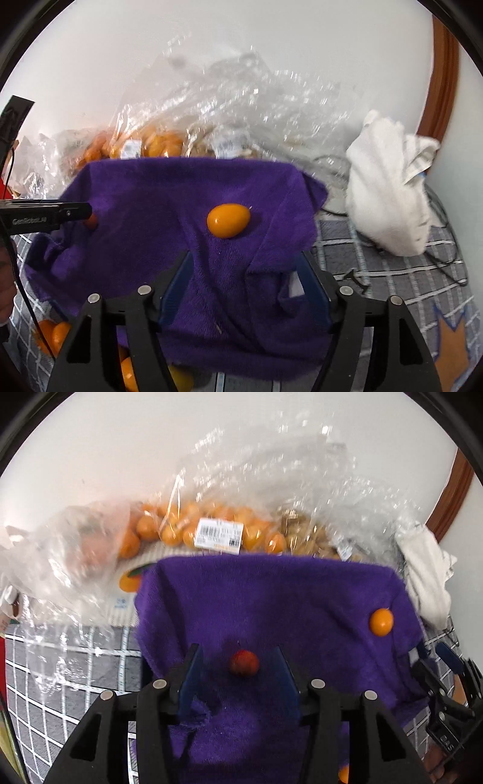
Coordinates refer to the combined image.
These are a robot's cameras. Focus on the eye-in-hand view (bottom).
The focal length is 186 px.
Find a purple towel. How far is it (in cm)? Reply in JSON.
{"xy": [272, 597], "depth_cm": 19.5}
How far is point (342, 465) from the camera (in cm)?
20.6
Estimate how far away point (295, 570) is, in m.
0.19
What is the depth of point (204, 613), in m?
0.18
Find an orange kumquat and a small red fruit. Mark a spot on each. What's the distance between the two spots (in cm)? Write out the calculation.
Orange kumquat: at (381, 622), depth ≈ 17.0 cm
Small red fruit: at (244, 662), depth ≈ 13.9 cm
Gap across the image ≈ 16.5 cm
Depth gap = 17.0 - 13.9 = 3.1 cm
Distance = √(gap across the image² + depth gap²) = √(16.5² + 3.1²) = 16.8 cm
